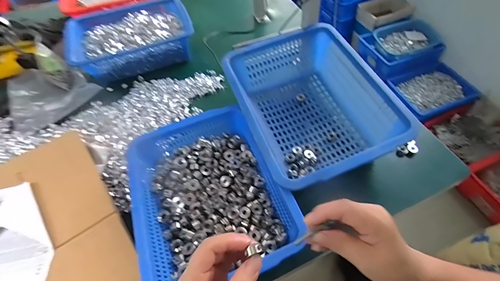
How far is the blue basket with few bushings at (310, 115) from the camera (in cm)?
54.5
